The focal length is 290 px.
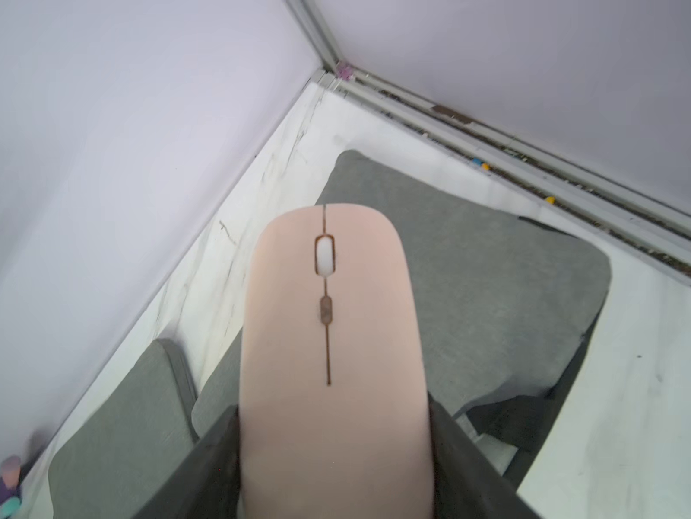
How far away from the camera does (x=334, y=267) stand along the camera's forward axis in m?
0.09

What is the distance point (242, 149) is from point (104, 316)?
1.292ft

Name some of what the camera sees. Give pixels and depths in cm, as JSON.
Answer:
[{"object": "mouse", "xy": [331, 359], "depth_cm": 8.3}]

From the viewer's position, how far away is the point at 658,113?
213 millimetres

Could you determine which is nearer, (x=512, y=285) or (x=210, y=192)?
(x=512, y=285)

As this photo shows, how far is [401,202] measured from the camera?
0.33m

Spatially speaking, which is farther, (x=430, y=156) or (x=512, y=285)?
(x=430, y=156)

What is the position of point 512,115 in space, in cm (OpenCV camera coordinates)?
(16.7, -13.5, 29.9)

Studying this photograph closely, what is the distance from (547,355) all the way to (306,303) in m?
0.23

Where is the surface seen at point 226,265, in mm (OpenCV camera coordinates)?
(-200, 9, 477)

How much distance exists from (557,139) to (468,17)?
13.5 centimetres

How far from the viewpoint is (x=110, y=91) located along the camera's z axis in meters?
0.39

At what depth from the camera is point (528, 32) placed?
225 mm

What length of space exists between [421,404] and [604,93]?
26.9cm

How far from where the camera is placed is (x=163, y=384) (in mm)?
414

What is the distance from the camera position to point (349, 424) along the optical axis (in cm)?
7.8

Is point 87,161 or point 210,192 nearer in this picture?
point 87,161

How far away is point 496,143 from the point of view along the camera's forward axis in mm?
344
